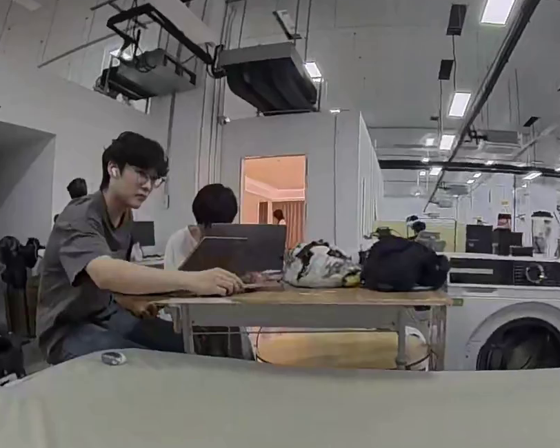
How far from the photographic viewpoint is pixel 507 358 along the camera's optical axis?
1103 mm

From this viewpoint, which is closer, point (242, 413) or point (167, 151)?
point (242, 413)

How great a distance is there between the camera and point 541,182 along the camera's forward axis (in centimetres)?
687.2

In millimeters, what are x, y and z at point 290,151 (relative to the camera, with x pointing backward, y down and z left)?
(-6414, -1182, -132)

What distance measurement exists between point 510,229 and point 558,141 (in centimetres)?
750.9

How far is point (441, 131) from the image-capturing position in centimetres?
767.6

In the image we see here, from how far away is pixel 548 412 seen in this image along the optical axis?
524 millimetres

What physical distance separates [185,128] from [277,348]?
5188 mm

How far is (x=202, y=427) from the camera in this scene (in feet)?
1.911

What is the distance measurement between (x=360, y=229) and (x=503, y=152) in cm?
389.6

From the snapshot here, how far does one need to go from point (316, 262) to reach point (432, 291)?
37.2 centimetres

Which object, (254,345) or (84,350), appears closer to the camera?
(84,350)

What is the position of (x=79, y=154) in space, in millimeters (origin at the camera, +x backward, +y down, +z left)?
(-4799, -988, 2608)

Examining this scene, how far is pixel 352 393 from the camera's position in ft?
2.363

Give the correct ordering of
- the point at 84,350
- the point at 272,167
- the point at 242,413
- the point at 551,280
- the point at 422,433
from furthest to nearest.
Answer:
the point at 272,167, the point at 84,350, the point at 551,280, the point at 242,413, the point at 422,433

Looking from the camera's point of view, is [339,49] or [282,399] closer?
[282,399]

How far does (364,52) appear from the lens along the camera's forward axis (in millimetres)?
7288

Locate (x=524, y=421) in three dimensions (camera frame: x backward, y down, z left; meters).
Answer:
(-0.506, 0.323, -0.403)

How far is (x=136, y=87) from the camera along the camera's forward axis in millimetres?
5763

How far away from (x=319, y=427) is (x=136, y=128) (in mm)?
6027

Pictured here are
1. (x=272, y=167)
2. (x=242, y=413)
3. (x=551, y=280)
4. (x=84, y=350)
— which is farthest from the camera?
(x=272, y=167)

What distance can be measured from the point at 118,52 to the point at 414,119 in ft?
18.937

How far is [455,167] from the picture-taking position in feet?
24.527
